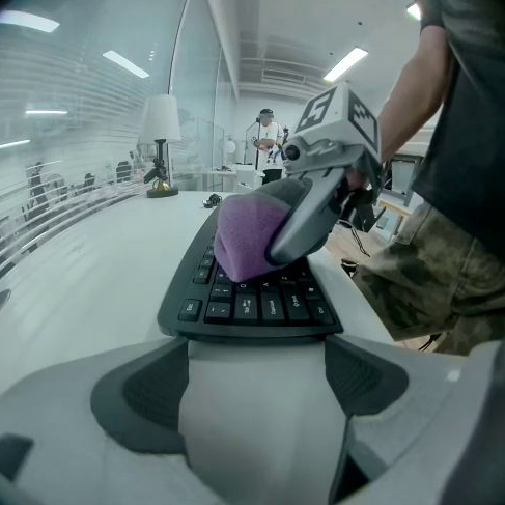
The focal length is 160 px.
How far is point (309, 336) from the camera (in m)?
0.10
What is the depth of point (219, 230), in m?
0.13
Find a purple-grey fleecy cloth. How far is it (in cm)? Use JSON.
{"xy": [252, 218], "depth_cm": 12.5}
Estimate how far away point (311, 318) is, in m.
0.11
